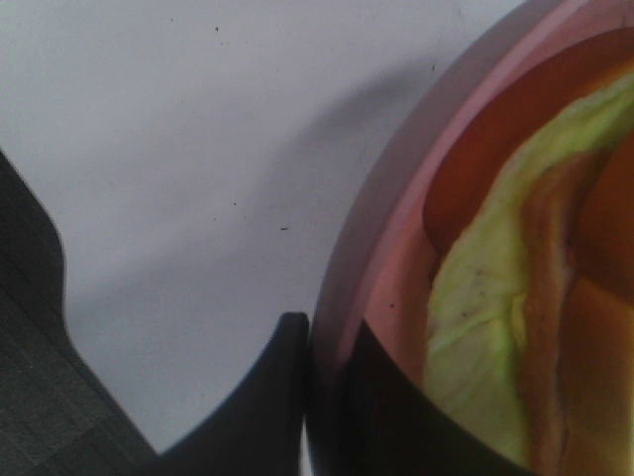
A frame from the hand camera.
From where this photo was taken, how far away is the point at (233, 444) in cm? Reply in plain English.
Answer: 6.6 centimetres.
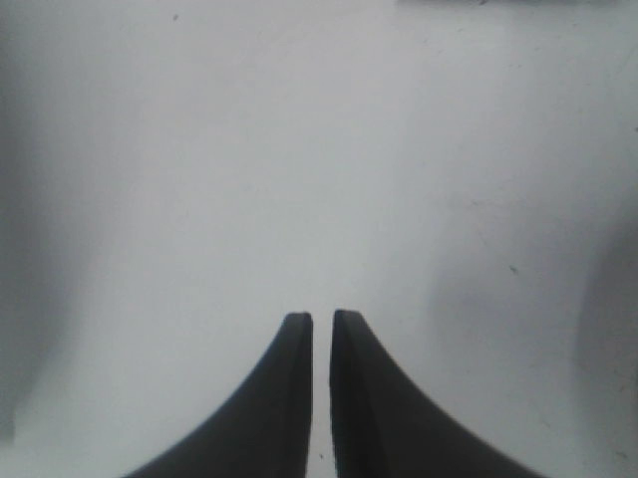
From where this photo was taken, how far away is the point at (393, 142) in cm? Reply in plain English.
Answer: 23.5 centimetres.
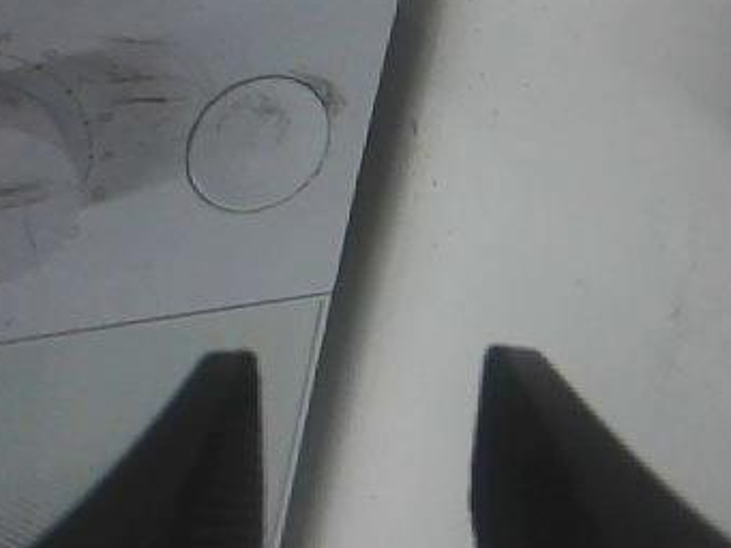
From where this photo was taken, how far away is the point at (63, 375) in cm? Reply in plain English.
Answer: 26.3 centimetres.
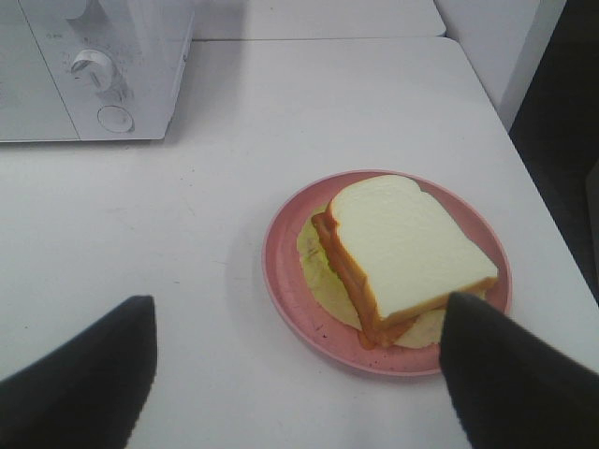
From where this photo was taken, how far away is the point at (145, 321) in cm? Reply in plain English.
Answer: 10.9 centimetres.
